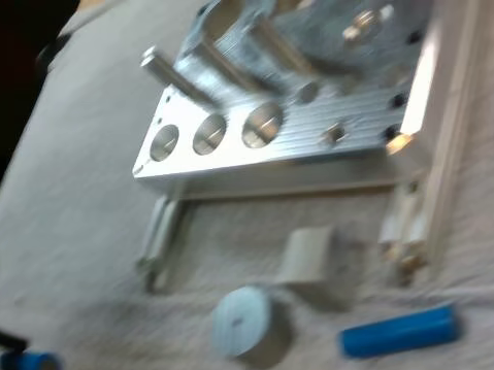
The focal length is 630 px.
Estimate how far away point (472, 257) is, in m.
0.35
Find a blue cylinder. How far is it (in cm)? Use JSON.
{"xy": [432, 327], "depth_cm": 33.4}
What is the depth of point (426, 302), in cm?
35.5
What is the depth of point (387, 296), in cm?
37.4
